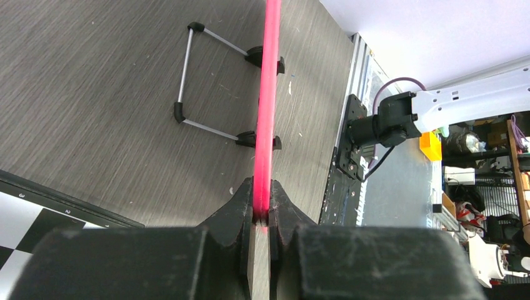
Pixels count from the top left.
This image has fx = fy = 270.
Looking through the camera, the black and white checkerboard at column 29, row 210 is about 0.223 m away.
